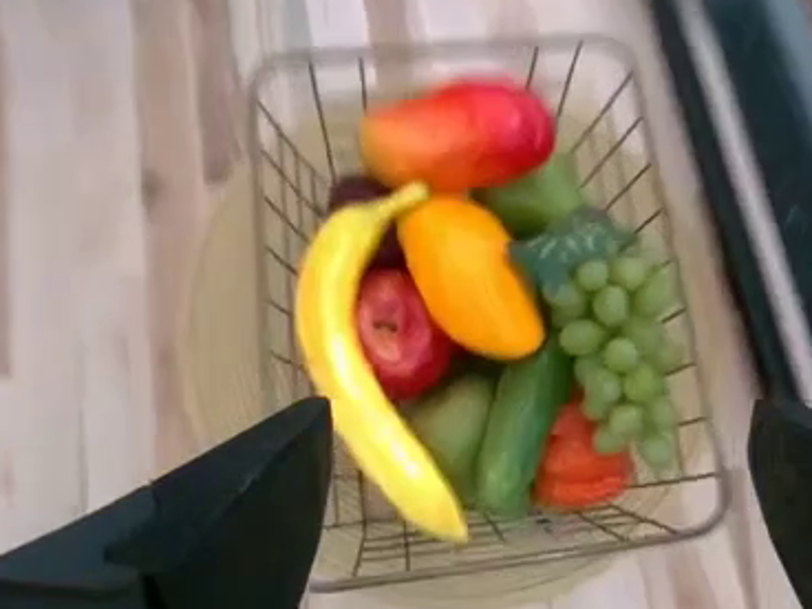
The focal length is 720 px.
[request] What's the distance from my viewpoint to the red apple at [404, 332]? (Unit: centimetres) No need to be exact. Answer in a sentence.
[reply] The red apple at [404, 332] appears at a camera distance of 39 centimetres.
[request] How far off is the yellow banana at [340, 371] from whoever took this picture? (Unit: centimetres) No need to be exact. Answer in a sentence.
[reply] In camera coordinates, the yellow banana at [340, 371] has a depth of 36 centimetres.
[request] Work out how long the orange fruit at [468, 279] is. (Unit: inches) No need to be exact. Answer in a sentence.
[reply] At its longest, the orange fruit at [468, 279] measures roughly 4 inches.
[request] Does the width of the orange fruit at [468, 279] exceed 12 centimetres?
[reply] No
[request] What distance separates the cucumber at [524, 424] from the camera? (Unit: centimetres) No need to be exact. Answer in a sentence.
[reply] Looking through the camera, the cucumber at [524, 424] is about 37 centimetres away.
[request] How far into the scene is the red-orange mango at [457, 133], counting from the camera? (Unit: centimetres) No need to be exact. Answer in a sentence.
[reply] Looking through the camera, the red-orange mango at [457, 133] is about 39 centimetres away.
